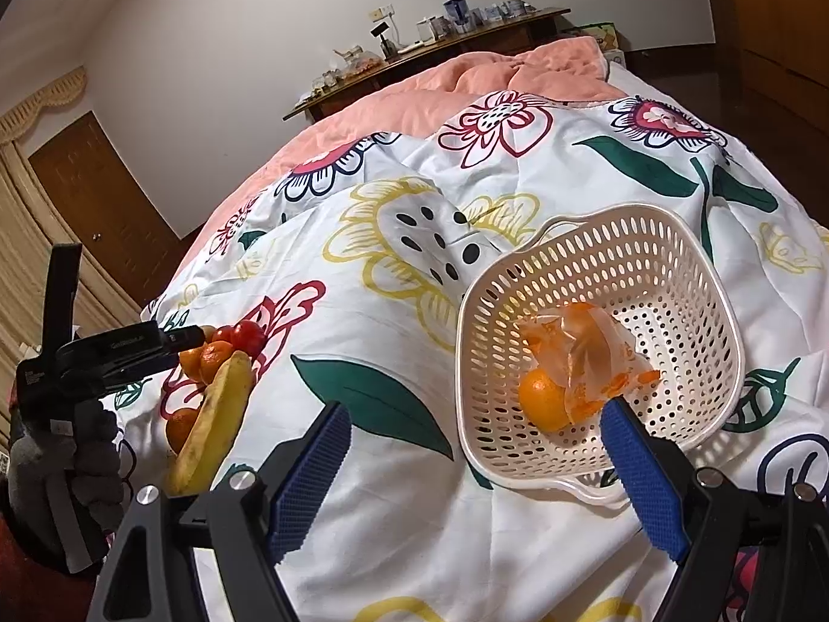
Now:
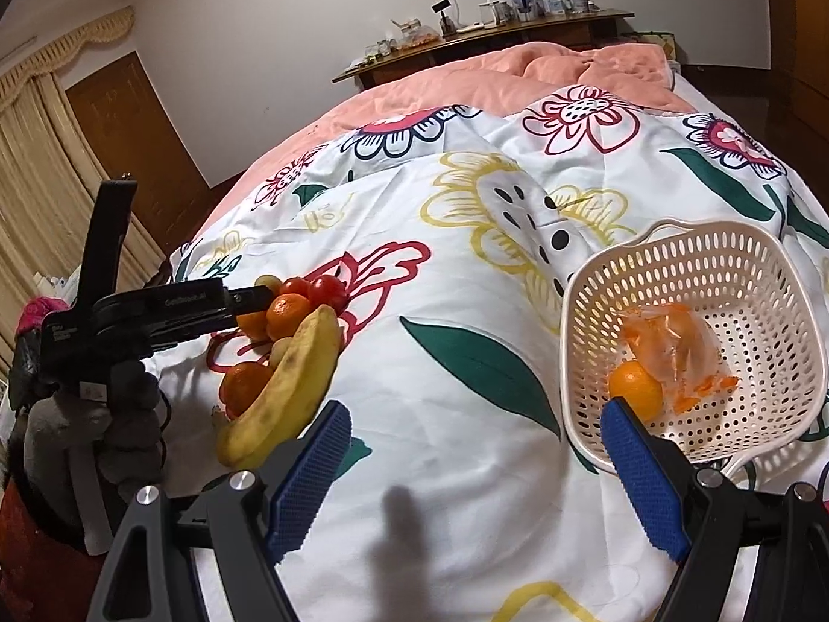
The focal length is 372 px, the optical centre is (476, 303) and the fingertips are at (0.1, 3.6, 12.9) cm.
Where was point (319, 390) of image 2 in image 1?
[234, 427]
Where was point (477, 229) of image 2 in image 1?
[370, 260]
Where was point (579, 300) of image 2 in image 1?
[477, 313]
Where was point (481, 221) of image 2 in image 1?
[376, 250]
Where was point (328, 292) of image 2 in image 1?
[247, 337]
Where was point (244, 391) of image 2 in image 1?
[180, 434]
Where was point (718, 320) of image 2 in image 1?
[637, 311]
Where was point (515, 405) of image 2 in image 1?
[387, 428]
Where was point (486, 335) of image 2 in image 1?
[364, 364]
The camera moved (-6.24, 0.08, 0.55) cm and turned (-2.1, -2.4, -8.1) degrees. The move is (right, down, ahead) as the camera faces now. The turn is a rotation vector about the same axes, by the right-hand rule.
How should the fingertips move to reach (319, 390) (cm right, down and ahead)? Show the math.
In image 1: (234, 427)
Lens distortion: too large to triangulate
Depth: about 18.0 cm
Right of the camera: about -8.3 cm
Down from the camera: about 4.6 cm
Offset = (right, down, depth) - fingertips = (-8.3, 4.6, 18.0) - (0.1, 3.6, 12.9) = (-8.4, 1.0, 5.1) cm
Between the fingers? no
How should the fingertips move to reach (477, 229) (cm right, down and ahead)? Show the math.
In image 1: (370, 260)
Lens distortion: small
With the camera's turn undone = (370, 260) rotated by (2.1, 2.4, 8.1) degrees = (394, 233)
Shift in x = 394 - 477 = -83 px
Pixels from centre = 394 - 476 = -82 px
Depth = (focal length * move right - pixels from centre * move ahead) / shift = (372 * (-6.24) - (-82) * 0.55) / (-83) = (-2321.28 - (-45.1)) / (-83) = -2276.18 / (-83) = 27.4 cm
Right of the camera = (x - centre x) * depth / focal length = (477 - 476) * 27.4 / 372 = 0.1 cm
Down from the camera = (y - centre y) * depth / focal length = (229 - 303) * 27.4 / 372 = -5.5 cm
Offset = (right, down, depth) - fingertips = (0.1, -5.5, 27.4) - (0.1, 3.6, 12.9) = (0.0, -9.1, 14.5) cm
Between the fingers? no
